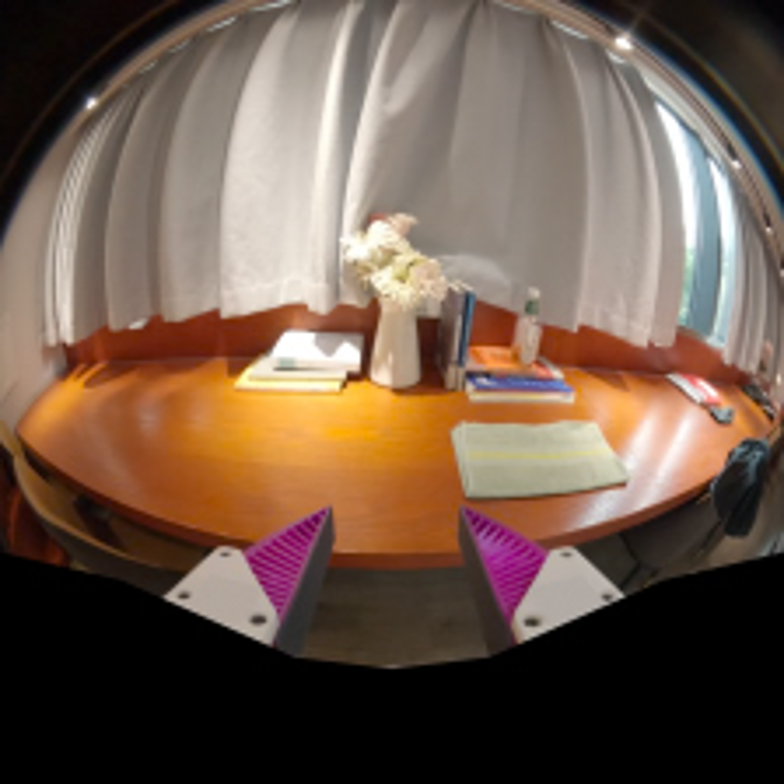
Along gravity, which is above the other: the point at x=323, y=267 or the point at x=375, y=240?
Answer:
The point at x=375, y=240.
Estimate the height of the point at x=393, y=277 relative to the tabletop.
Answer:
10.5 inches.
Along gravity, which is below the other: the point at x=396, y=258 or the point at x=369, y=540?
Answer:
The point at x=369, y=540.
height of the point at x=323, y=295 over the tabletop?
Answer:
8.6 inches.
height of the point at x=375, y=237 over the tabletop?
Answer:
13.7 inches.
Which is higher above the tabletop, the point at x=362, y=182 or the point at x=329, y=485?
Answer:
The point at x=362, y=182.
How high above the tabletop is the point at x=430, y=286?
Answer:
10.0 inches.
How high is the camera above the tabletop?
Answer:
14.1 inches.
